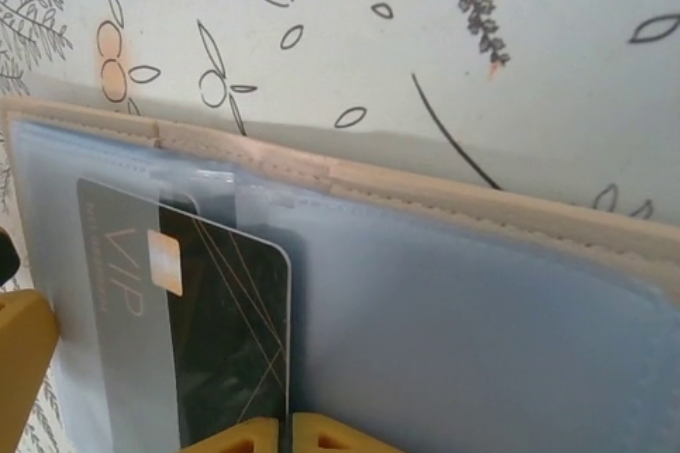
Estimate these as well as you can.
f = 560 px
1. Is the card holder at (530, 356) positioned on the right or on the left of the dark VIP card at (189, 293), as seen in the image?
right
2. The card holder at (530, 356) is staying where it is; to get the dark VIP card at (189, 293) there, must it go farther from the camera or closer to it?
closer
